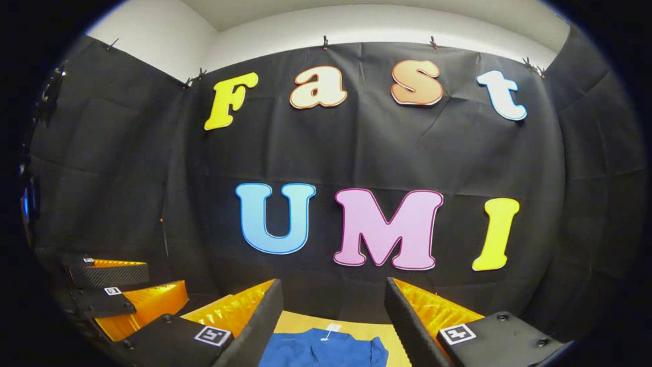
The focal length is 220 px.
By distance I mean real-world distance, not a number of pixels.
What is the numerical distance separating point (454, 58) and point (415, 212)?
75.4 cm

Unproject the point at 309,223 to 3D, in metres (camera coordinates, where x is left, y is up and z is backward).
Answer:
(0.060, -0.160, -0.737)

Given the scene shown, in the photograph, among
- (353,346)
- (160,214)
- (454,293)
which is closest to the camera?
(353,346)

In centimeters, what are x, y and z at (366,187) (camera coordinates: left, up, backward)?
(-13.1, -1.5, -68.8)

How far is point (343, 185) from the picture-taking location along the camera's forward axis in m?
0.71

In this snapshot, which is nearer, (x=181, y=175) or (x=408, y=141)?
(x=408, y=141)

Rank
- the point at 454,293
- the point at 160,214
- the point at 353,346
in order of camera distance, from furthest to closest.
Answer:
the point at 160,214
the point at 454,293
the point at 353,346

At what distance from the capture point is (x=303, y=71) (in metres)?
0.80

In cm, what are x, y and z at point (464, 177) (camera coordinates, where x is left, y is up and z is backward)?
(-45.6, 2.9, -59.4)

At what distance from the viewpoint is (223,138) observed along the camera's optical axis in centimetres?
86.8

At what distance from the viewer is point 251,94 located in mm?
855

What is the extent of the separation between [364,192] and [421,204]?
19.2cm

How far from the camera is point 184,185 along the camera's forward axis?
2.829 feet

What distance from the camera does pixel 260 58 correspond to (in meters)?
0.88

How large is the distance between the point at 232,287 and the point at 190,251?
0.925 ft

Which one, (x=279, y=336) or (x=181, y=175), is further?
(x=181, y=175)

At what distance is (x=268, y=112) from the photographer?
0.82 metres

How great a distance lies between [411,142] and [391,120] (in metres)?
0.11

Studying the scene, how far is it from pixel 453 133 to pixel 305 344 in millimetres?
952

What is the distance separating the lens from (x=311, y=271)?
727 mm

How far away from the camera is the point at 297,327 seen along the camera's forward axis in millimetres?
640

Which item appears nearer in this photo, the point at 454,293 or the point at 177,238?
the point at 454,293

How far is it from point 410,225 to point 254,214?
576 millimetres
